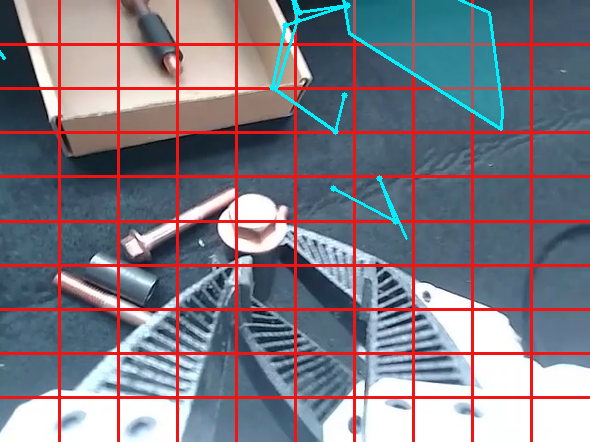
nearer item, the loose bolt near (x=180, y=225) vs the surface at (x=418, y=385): the surface at (x=418, y=385)
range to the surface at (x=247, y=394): 22.5 cm
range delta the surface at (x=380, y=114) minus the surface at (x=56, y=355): 12.9 cm
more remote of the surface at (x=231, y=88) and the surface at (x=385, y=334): the surface at (x=231, y=88)
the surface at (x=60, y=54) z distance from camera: 25.4 cm
